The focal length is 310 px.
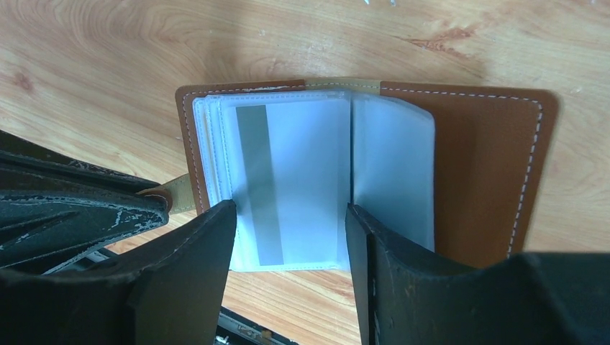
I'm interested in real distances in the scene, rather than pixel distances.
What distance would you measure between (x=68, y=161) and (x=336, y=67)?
0.12 meters

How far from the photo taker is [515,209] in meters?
0.13

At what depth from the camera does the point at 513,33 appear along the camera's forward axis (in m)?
0.12

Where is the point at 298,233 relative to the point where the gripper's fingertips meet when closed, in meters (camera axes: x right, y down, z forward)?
(0.004, 0.013, 0.003)

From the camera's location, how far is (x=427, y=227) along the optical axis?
0.416ft

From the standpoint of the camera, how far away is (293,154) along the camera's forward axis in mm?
138

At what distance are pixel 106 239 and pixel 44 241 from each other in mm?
21

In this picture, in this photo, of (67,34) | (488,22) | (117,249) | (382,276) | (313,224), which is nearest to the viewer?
(382,276)

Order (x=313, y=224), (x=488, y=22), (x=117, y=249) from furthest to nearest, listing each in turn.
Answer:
1. (x=117, y=249)
2. (x=313, y=224)
3. (x=488, y=22)

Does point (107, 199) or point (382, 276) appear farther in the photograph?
point (107, 199)

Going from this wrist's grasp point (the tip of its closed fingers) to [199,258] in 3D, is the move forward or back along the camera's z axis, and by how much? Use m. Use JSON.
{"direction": "back", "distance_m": 0.052}

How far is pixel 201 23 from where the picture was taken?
153mm

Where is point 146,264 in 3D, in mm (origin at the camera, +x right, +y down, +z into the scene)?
(-37, 22, 74)

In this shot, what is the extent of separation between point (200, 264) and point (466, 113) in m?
0.12

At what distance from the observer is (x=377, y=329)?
86 mm

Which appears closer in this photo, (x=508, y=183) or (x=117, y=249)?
(x=508, y=183)

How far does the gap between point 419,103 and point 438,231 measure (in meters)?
0.06

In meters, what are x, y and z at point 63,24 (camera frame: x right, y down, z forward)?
(-0.142, -0.087, 0.181)

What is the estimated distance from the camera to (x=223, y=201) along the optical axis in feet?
0.47

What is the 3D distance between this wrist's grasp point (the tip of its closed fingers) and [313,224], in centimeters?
1.4

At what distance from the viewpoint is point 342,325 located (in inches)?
7.64

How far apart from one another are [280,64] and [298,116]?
0.109 ft

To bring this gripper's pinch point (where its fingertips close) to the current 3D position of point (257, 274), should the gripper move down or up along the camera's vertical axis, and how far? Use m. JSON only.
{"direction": "down", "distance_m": 0.050}

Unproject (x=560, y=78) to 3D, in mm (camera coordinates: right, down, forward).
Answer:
(98, -35, 115)

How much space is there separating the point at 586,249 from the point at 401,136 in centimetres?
9.8

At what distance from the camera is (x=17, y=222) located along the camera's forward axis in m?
0.11

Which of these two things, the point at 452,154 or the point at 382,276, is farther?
the point at 452,154
